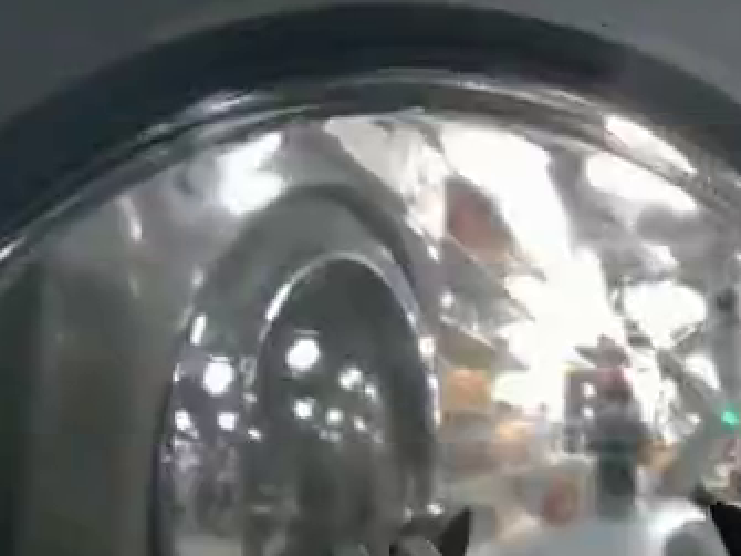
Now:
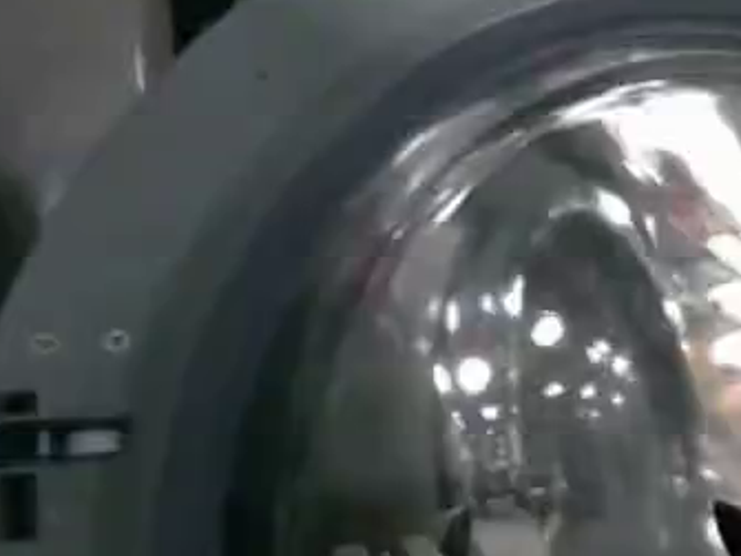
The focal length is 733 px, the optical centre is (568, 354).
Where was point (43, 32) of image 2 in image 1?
out of view
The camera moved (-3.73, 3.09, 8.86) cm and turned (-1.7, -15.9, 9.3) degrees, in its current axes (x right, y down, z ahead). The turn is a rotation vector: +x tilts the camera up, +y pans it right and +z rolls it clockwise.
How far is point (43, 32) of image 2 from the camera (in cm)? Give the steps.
Same point in image 1: out of view, so can't triangulate
Estimated depth: about 28.4 cm
